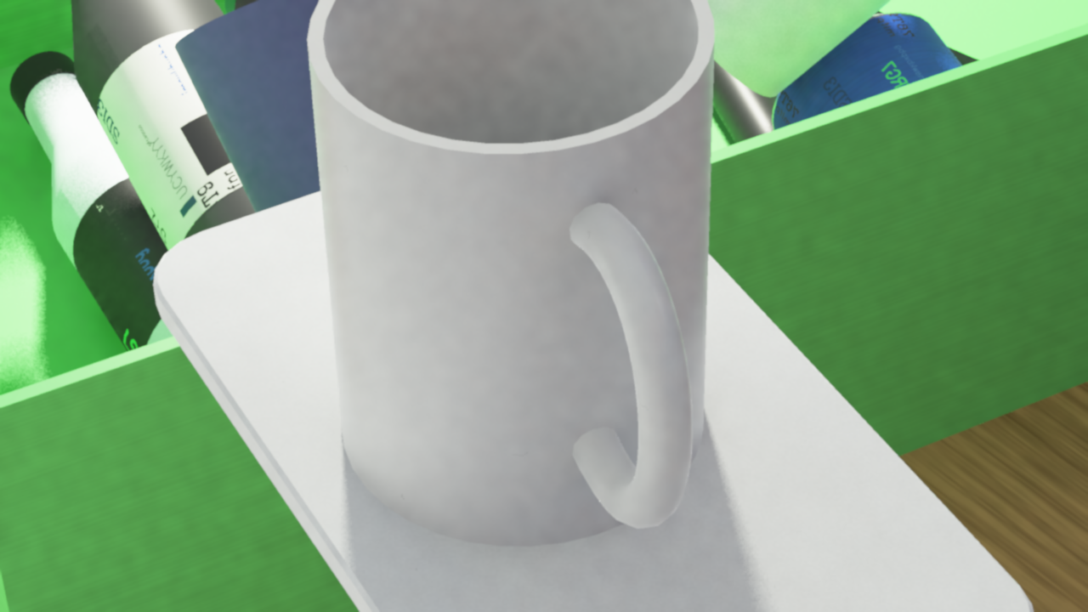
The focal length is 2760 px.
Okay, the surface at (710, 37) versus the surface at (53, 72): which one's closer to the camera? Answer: the surface at (710, 37)
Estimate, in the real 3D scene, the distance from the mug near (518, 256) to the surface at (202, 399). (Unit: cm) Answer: Approximately 34.6 cm.
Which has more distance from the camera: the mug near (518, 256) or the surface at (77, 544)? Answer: The surface at (77, 544) is further away.
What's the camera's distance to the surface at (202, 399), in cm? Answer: Around 84.3 cm.
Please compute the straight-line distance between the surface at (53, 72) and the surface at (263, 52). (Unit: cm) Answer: About 28.6 cm apart.
